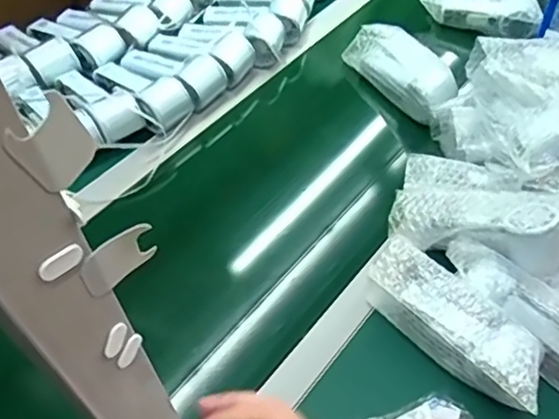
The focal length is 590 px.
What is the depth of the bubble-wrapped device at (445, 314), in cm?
60.7
